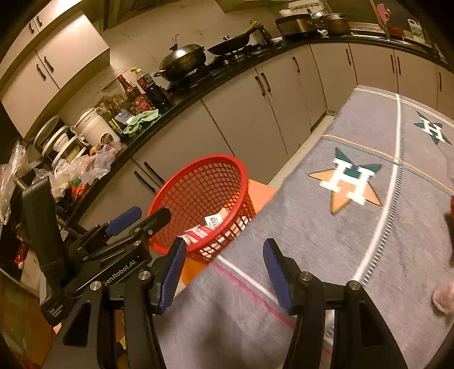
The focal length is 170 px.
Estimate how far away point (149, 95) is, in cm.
73.6
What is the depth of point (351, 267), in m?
0.12
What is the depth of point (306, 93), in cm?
107.4
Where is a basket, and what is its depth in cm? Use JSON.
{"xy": [213, 183], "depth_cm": 38.8}
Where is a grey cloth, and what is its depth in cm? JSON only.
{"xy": [227, 320], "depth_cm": 14.5}
